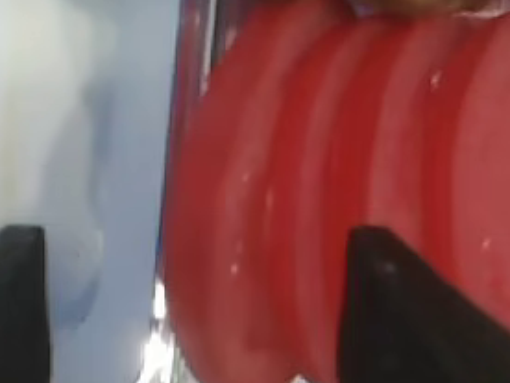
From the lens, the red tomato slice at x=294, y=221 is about 15.2 cm away.
